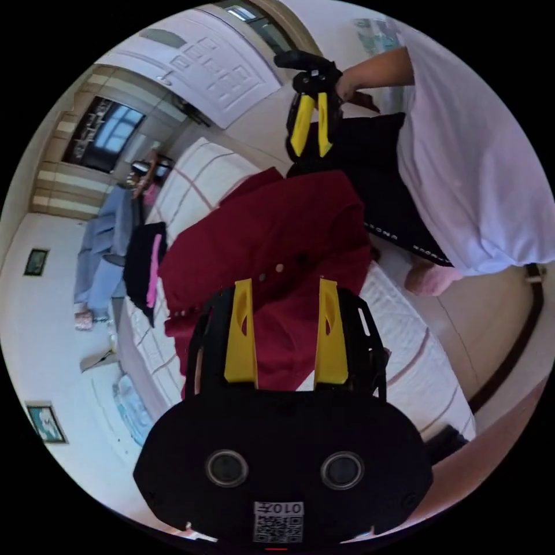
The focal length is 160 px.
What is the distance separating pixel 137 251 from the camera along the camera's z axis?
0.457 m

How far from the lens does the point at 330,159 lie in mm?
290

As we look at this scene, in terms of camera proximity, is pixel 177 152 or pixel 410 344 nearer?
pixel 410 344

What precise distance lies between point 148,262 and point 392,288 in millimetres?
655

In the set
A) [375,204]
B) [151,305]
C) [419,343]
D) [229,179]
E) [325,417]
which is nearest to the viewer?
[325,417]

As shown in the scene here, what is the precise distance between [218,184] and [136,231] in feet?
1.396

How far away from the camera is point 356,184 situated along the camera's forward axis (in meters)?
0.266

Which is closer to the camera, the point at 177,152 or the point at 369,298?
the point at 369,298

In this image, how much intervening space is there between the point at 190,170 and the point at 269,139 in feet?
3.255

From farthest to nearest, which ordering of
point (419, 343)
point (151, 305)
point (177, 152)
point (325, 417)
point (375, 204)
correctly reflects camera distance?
point (177, 152) → point (151, 305) → point (375, 204) → point (419, 343) → point (325, 417)

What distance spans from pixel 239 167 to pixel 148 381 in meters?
0.969

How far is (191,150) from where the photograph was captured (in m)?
0.429

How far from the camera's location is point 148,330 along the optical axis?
50.5 cm

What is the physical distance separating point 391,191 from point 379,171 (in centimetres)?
5.1

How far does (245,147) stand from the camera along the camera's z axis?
1086 mm

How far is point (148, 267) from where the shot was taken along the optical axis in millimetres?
437

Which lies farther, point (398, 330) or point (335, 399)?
point (398, 330)

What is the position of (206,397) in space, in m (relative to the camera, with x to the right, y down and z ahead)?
(-0.027, 0.043, 0.048)

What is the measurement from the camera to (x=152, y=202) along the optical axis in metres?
1.267

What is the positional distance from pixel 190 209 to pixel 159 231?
0.156 metres

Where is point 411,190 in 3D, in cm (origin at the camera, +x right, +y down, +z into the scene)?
(24.7, -17.2, 21.0)

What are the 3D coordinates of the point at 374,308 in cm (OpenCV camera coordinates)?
(13.2, 3.5, 20.2)

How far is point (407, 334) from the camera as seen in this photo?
18.5cm
